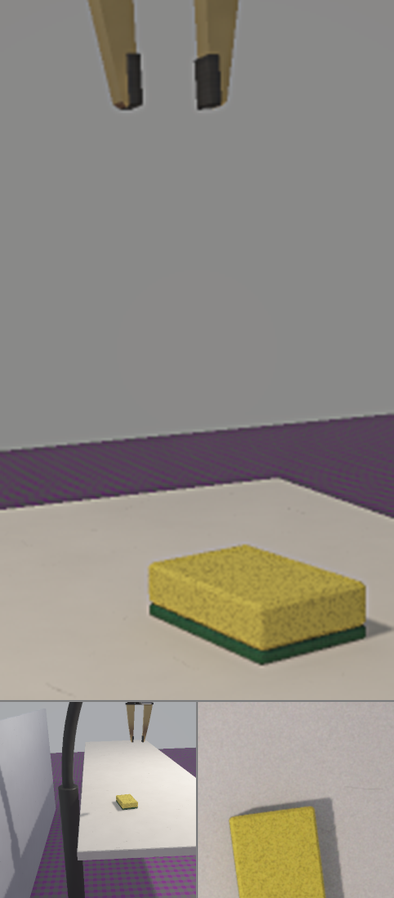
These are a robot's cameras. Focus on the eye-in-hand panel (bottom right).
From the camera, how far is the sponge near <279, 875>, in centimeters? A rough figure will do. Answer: roughly 33 cm
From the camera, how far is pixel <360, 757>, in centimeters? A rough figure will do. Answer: roughly 37 cm
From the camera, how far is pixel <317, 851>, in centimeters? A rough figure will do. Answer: roughly 34 cm
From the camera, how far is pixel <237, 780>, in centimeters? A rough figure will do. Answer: roughly 36 cm
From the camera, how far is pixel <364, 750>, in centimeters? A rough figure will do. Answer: roughly 37 cm
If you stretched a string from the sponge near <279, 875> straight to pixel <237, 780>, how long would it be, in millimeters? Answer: roughly 77 mm
